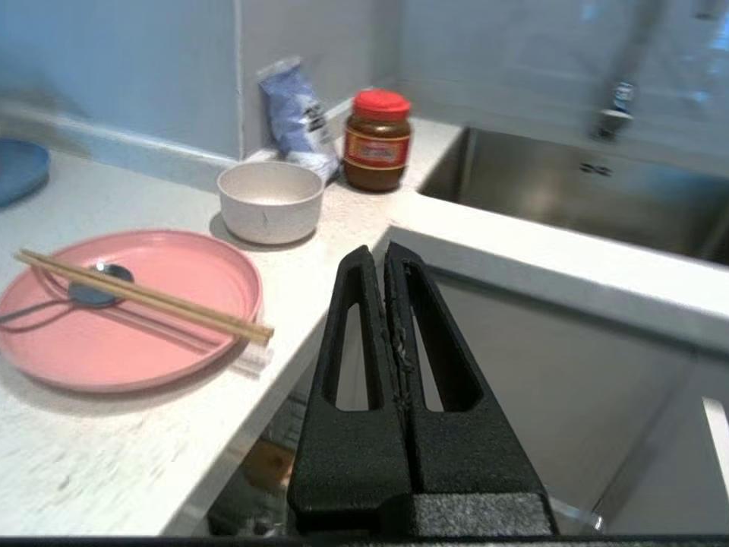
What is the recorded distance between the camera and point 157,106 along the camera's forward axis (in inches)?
22.18

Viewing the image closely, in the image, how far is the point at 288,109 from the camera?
22.95 inches

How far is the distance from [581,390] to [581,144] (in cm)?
51.7

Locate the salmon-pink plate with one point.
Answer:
[127, 307]

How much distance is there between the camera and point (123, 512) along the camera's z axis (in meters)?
0.259

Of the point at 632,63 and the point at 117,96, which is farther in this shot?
the point at 632,63

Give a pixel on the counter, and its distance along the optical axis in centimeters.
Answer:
(40, 447), 28.2 centimeters

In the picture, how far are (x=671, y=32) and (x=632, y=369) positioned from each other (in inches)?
25.43

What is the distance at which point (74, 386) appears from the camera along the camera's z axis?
0.992 ft

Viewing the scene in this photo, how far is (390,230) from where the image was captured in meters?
0.584

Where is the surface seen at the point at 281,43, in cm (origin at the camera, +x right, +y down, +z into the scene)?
(-9.7, -26.6, 57.3)

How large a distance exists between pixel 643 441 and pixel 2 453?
27.10 inches

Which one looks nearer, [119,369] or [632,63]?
[119,369]

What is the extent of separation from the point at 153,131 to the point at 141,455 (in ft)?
1.398

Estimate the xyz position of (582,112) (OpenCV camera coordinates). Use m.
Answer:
(0.426, -0.317, 1.003)

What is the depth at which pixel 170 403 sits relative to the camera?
1.060 ft

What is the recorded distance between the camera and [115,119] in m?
0.593

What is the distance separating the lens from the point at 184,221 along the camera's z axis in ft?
1.708

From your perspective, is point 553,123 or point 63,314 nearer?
point 63,314

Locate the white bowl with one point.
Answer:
(269, 200)
